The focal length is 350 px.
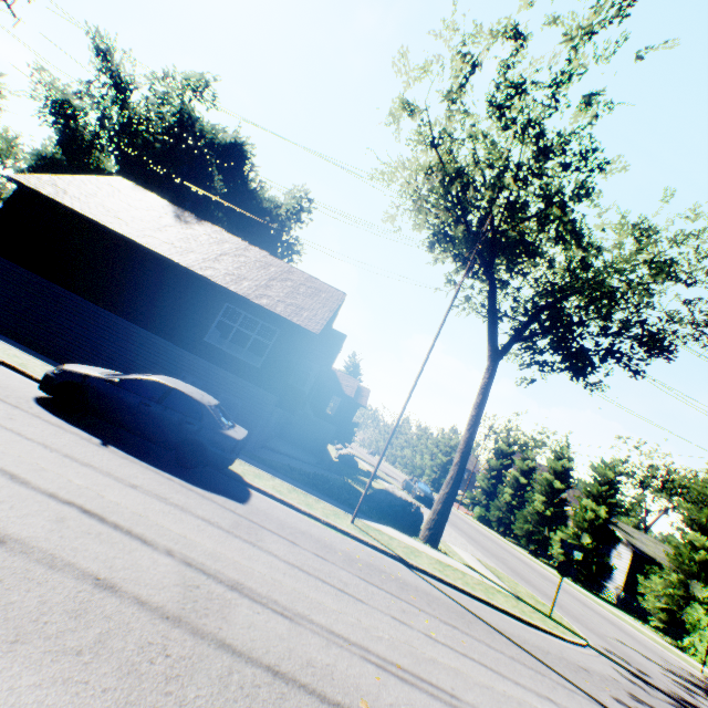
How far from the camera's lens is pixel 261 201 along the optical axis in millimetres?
39312

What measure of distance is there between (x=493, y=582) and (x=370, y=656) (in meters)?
10.3

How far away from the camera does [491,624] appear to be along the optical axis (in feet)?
27.7

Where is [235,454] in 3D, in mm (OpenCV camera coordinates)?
(-3058, 2574, 9102)

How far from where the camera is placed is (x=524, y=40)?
468 inches

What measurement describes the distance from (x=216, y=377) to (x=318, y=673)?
14.0 metres

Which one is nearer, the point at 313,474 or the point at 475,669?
the point at 475,669

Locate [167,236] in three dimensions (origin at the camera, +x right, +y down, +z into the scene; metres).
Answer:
(-9.77, -6.17, 18.55)

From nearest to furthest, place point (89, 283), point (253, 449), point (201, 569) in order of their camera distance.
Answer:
point (201, 569) < point (89, 283) < point (253, 449)

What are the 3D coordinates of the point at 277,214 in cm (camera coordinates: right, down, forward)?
(-863, -1571, 3975)

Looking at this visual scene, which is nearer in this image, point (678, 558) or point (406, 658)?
point (406, 658)

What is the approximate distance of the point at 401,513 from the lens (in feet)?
52.0

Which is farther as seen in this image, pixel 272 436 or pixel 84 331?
pixel 272 436

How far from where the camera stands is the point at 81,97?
33594mm

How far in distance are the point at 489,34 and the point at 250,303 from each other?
45.4 ft

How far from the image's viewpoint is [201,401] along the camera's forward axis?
353 inches

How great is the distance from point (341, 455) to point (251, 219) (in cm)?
2876

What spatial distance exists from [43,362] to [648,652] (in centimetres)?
2602

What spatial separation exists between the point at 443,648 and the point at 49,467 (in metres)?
6.95

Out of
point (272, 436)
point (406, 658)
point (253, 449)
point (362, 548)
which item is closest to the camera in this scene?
point (406, 658)

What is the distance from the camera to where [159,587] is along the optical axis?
3984mm

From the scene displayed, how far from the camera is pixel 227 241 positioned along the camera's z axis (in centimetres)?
2153

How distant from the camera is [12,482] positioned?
4539 mm
